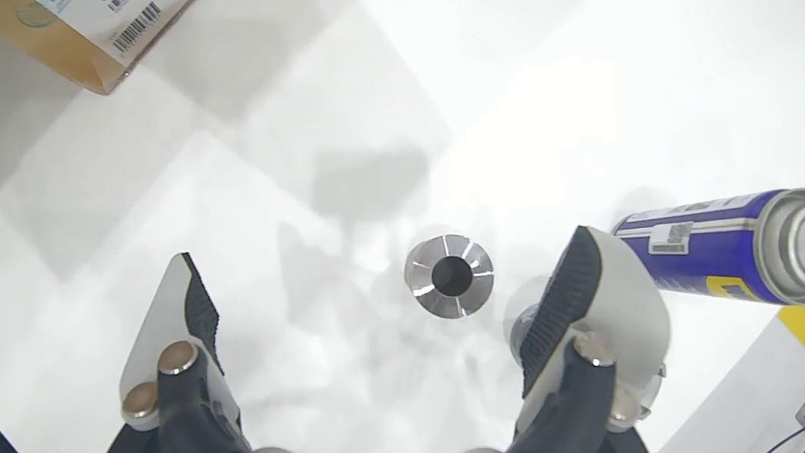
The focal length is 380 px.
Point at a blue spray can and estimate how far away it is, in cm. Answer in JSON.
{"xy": [739, 250], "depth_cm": 13.5}
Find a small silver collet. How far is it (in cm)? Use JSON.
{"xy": [448, 278], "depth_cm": 17.0}
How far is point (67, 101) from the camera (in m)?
0.230
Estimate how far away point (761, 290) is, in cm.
13.2
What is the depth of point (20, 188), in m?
0.227
